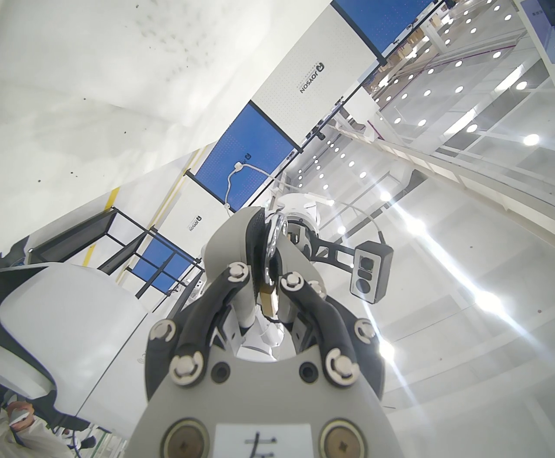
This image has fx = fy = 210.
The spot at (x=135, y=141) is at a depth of 0.26 meters.
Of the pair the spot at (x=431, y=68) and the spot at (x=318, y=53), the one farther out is the spot at (x=431, y=68).
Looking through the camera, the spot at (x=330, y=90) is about 2.65 meters away.
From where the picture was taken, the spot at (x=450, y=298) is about 5.89 meters away.
